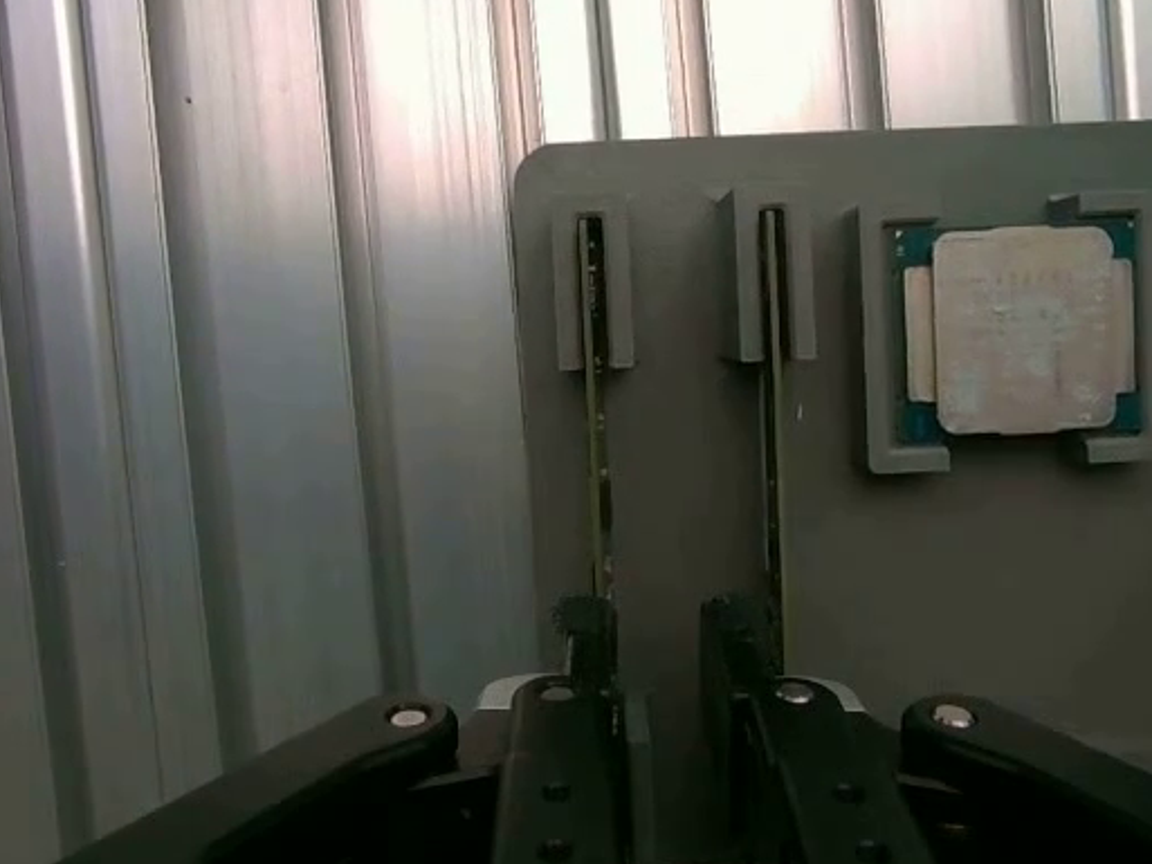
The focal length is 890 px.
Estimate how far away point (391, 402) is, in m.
0.205
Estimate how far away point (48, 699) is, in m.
0.206
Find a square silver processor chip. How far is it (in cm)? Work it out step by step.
Location: (1025, 304)
Endpoints: (1031, 227), (1031, 432)
Size in the image = 432 − 227 = 205 px
True size ≈ 4.3 cm
Distance from the camera = focal length × true size / size in the image = 890 × 4.3 / 205 = 18.7 cm
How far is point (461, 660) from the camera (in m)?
0.205
